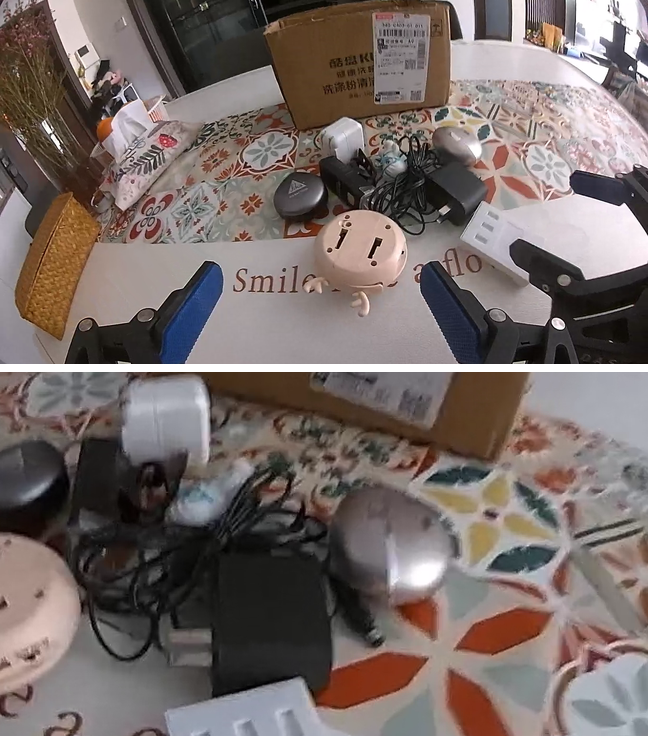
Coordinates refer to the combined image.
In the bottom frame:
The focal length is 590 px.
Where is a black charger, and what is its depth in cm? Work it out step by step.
Pixel: (271, 625)
Edge pixels: (210, 621), (331, 621)
Span in the image = 331 - 210 = 121 px
Actual span ≈ 4.1 cm
Depth = focal length * actual span / span in the image = 590 * 4.1 / 121 = 20.0 cm
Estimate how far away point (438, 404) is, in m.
0.309
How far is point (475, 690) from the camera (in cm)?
21.9
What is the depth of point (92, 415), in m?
0.335
